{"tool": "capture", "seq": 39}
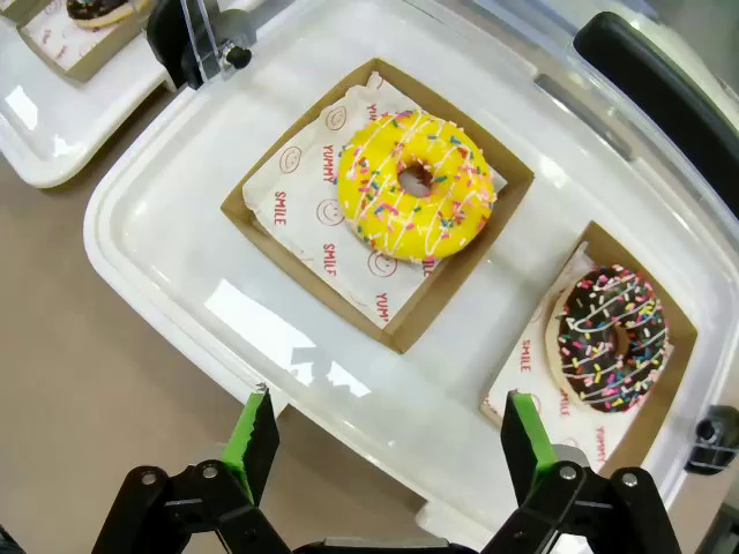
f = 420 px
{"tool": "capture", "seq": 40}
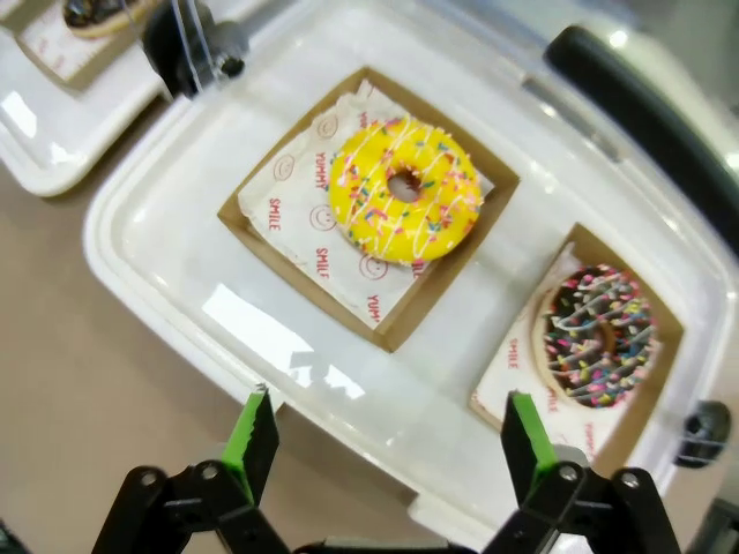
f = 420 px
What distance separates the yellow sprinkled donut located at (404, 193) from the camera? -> 26.6 centimetres
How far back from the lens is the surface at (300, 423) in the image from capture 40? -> 25.0 centimetres
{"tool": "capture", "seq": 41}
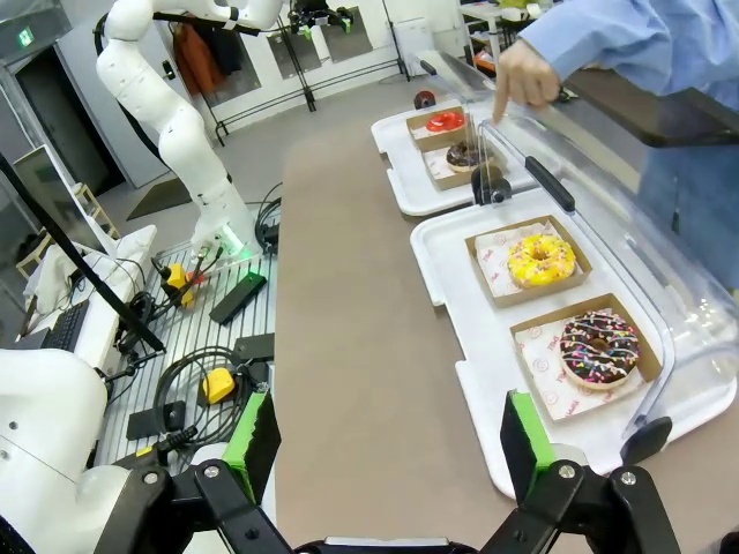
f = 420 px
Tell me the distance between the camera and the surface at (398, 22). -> 368.9 centimetres
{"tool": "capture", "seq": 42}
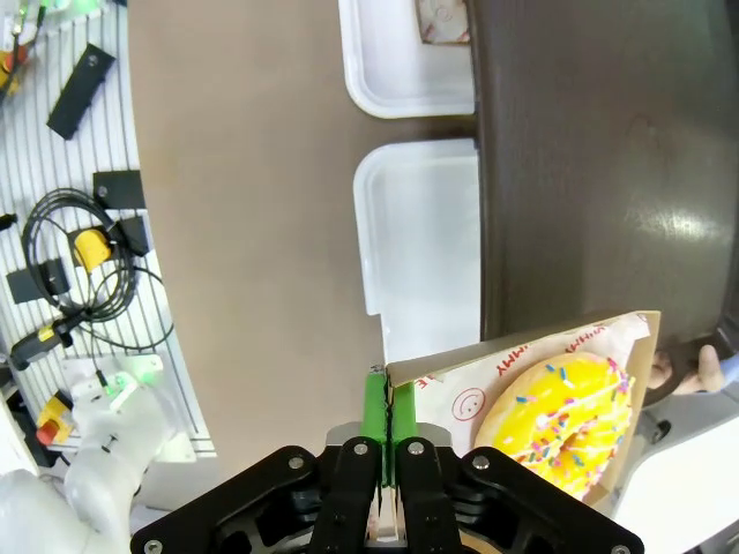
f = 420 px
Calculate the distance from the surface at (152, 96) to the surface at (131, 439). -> 50.2 centimetres
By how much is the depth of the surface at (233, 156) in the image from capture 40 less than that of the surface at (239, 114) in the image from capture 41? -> 395.9 centimetres
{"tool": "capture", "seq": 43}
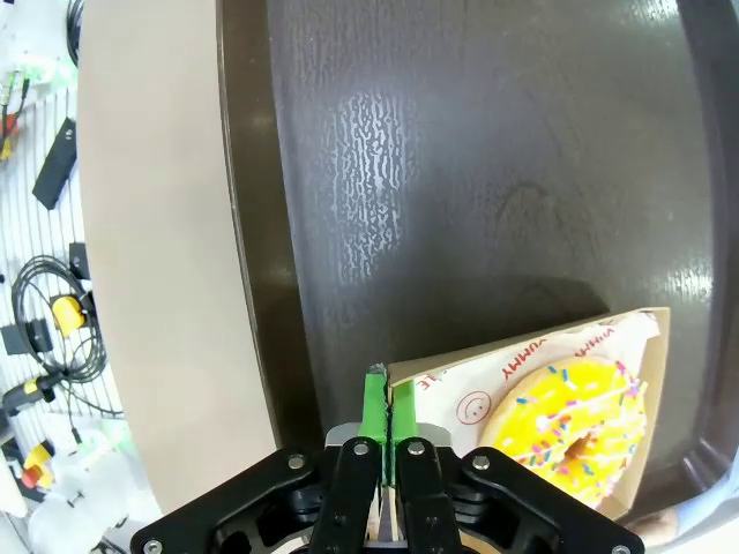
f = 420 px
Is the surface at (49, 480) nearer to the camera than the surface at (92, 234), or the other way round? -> the surface at (92, 234)
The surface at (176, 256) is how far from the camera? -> 41.4 centimetres
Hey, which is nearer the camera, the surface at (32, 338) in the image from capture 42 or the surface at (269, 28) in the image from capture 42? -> the surface at (269, 28) in the image from capture 42
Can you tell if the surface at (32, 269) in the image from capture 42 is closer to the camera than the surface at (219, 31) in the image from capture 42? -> no
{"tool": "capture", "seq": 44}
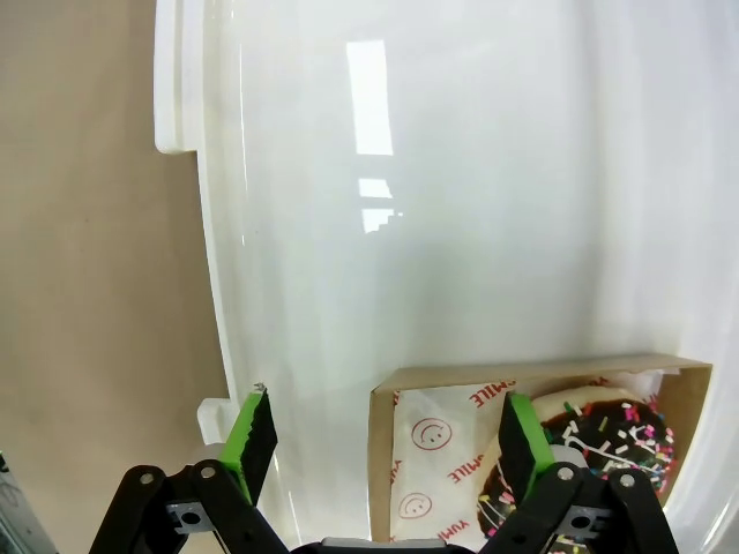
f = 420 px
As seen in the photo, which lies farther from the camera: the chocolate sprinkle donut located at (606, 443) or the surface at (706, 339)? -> the surface at (706, 339)
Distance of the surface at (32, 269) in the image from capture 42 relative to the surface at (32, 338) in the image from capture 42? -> 13.2 centimetres
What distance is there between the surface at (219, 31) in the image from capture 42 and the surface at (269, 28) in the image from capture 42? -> 5.5 centimetres
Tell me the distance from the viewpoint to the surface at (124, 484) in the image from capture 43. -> 58.7 centimetres
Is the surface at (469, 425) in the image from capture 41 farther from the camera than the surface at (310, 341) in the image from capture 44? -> yes
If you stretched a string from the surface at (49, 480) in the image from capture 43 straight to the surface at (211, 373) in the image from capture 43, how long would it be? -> 60.2 centimetres
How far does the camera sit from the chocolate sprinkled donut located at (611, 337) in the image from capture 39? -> 22.8 centimetres
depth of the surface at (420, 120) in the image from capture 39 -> 23.7 centimetres
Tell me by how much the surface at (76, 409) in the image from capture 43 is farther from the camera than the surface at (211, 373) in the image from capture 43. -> 18.6 centimetres
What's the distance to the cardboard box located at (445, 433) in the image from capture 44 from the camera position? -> 17.8 centimetres
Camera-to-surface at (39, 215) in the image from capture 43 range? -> 55.7 centimetres
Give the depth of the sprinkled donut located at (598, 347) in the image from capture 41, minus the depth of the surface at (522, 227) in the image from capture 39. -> 14.2 centimetres
